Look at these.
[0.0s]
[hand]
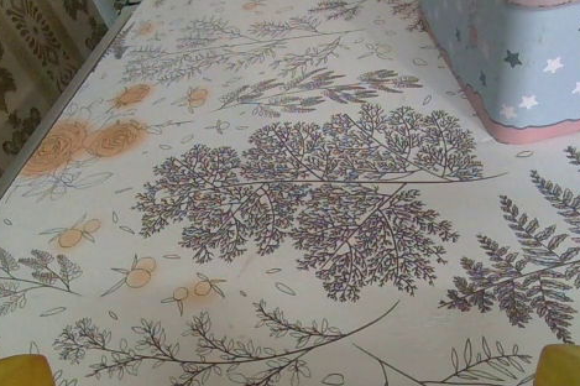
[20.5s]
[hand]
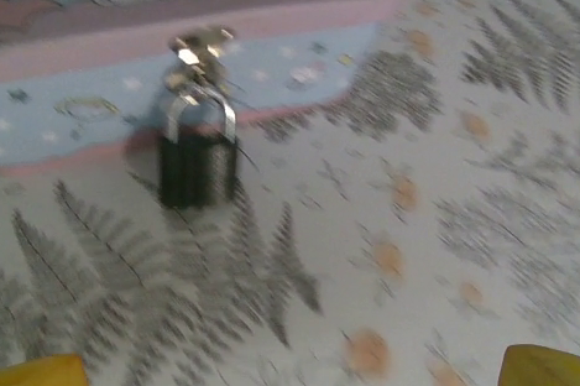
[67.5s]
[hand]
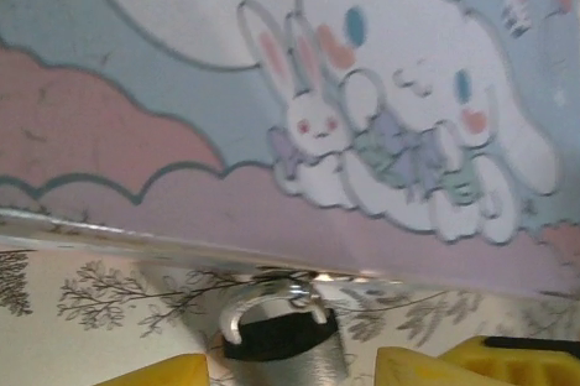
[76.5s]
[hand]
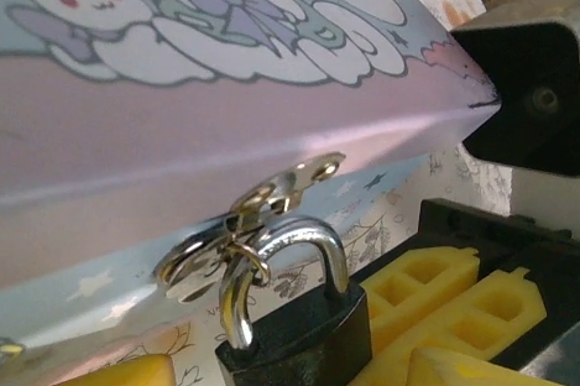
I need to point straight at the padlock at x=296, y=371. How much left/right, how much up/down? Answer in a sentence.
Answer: The in-plane displacement between the gripper axis and the padlock at x=296, y=371 amounts to 0.1 centimeters to the right and 0.3 centimeters up.
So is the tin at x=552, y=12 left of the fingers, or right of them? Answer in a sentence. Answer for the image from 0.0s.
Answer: Horizontally, the tin at x=552, y=12 is offset from the gripper to the right.
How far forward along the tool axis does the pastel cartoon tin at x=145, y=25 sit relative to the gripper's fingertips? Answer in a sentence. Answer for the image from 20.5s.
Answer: The along-axis distance from the fingertips to the pastel cartoon tin at x=145, y=25 works out to 8.4 centimeters.
